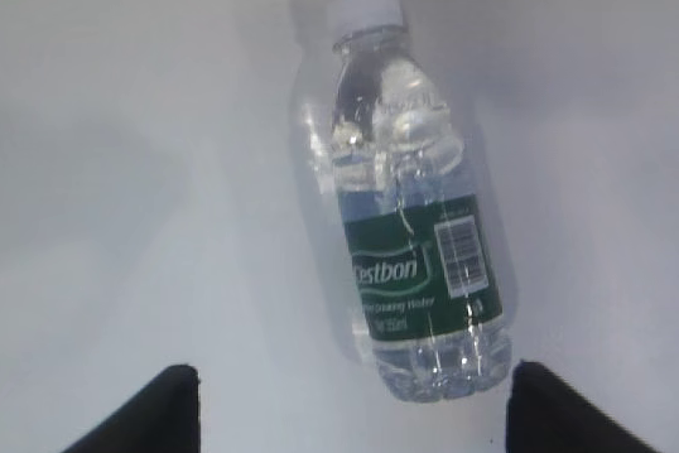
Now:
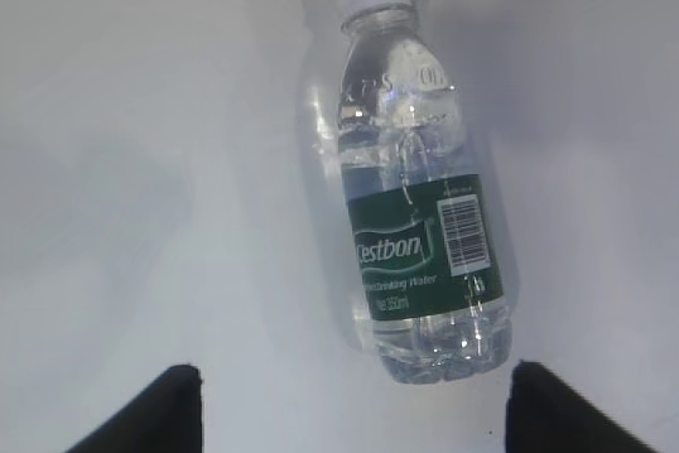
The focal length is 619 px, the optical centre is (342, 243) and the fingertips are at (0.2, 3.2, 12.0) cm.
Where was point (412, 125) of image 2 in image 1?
[407, 149]
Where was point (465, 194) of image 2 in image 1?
[462, 217]
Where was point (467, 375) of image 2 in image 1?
[468, 393]
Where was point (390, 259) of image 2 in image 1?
[388, 281]
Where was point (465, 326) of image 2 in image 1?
[464, 345]
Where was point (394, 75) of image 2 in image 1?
[387, 97]
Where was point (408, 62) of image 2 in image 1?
[401, 83]
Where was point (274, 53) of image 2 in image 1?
[265, 70]
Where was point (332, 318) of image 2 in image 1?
[330, 332]
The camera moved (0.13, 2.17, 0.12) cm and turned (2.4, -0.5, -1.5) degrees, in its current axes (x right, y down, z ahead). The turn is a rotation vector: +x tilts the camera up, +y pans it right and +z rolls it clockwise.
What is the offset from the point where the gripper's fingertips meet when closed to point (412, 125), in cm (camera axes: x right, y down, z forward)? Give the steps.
In image 1: (407, 149)
Lens distortion: small
Without the rotation = (407, 149) rotated by (-2.4, 0.5, 1.5) degrees = (414, 177)
Disparity in y = 177 - 125 = 52 px
Pixels from centre = 177 - 243 = -66 px
Depth = (focal length * move down - pixels from centre * move ahead) / disparity = (619 * 2.17 - (-66) * 0.12) / 52 = (1343.23 - (-7.92)) / 52 = 1351.15 / 52 = 26.0 cm
Right of the camera = (x - centre x) * depth / focal length = (412 - 342) * 26.0 / 619 = 2.9 cm
Down from the camera = (y - centre y) * depth / focal length = (125 - 243) * 26.0 / 619 = -5.0 cm
From the fingertips = (right, down, depth) - fingertips = (2.9, -5.0, 26.0) - (0.2, 3.2, 12.0) = (2.7, -8.2, 14.0) cm
Is that point where the fingertips would close? no
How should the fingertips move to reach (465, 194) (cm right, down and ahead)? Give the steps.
In image 1: (462, 217)
Lens distortion: small
Without the rotation = (462, 217) rotated by (-2.4, 0.5, 1.5) degrees = (468, 246)
Disparity in y = 246 - 194 = 52 px
Pixels from centre = 246 - 243 = 3 px
Depth = (focal length * move down - pixels from centre * move ahead) / disparity = (619 * 2.17 - 3 * 0.12) / 52 = (1343.23 - 0.36) / 52 = 1342.87 / 52 = 25.8 cm
Right of the camera = (x - centre x) * depth / focal length = (465 - 342) * 25.8 / 619 = 5.1 cm
Down from the camera = (y - centre y) * depth / focal length = (194 - 243) * 25.8 / 619 = -2.0 cm
From the fingertips = (right, down, depth) - fingertips = (5.1, -2.0, 25.8) - (0.2, 3.2, 12.0) = (4.9, -5.2, 13.8) cm
Is that point where the fingertips would close? no
